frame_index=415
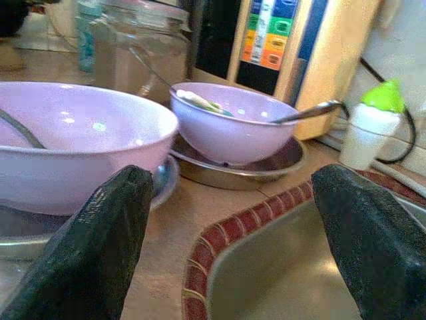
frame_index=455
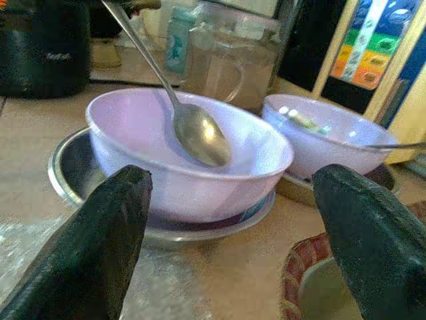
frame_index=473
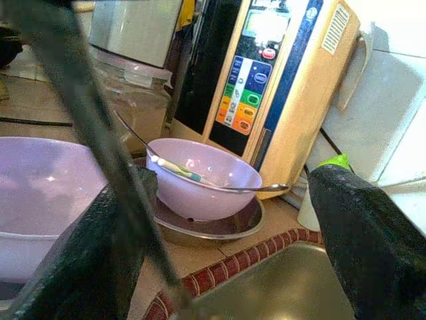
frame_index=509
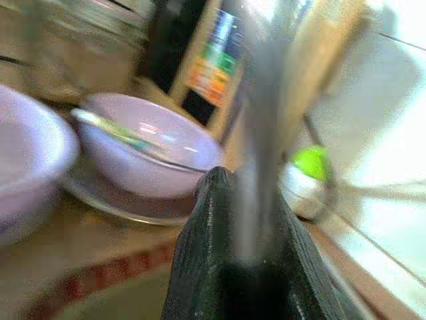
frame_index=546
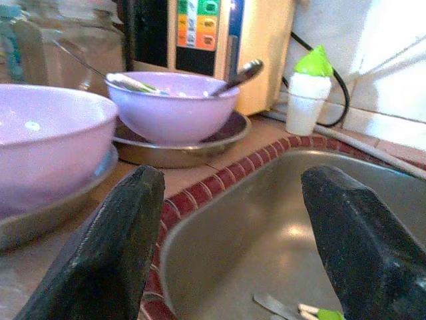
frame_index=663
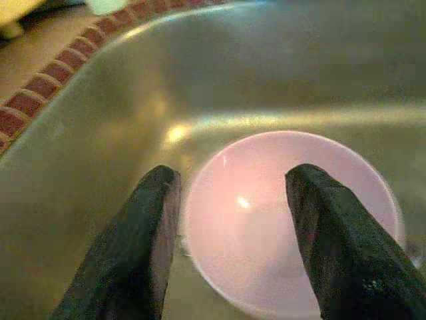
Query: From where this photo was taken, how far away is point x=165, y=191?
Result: 7.7 cm
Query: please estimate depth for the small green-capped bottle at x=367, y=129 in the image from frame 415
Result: 32.7 cm
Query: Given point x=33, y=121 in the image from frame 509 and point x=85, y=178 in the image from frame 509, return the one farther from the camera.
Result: point x=85, y=178 in the image from frame 509
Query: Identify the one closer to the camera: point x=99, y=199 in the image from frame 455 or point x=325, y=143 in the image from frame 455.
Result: point x=99, y=199 in the image from frame 455
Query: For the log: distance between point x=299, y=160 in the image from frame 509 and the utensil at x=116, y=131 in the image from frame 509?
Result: 21.7 cm
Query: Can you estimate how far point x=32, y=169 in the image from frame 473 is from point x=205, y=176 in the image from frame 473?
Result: 19.8 cm
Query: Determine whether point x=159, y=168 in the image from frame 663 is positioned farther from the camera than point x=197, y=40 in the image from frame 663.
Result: nope
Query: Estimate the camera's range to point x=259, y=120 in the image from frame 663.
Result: 31.1 cm
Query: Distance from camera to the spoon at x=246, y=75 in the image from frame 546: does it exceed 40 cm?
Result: nope
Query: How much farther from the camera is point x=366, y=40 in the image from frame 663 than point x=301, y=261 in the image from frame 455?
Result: 3.7 cm
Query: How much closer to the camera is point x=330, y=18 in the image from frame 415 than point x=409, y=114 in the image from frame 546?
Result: 9.1 cm
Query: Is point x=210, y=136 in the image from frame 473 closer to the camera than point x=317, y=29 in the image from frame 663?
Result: nope
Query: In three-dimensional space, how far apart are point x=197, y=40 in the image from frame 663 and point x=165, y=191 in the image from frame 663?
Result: 22.2 cm
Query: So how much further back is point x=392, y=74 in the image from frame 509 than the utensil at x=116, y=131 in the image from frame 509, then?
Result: 13.7 cm
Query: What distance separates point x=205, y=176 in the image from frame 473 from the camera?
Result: 36.0 cm
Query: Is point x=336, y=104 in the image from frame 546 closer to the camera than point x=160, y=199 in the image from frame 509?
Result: nope
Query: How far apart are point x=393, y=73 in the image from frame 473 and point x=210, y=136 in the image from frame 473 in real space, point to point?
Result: 29.8 cm
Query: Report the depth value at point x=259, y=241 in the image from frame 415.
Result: 23.2 cm
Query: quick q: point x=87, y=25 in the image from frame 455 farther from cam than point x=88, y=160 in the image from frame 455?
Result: yep
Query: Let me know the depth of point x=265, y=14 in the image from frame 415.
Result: 33.5 cm
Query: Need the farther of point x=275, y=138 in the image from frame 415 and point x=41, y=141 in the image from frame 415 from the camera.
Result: point x=275, y=138 in the image from frame 415
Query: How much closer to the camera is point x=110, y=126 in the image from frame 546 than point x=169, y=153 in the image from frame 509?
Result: 13.4 cm
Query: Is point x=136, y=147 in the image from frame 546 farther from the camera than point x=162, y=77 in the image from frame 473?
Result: nope
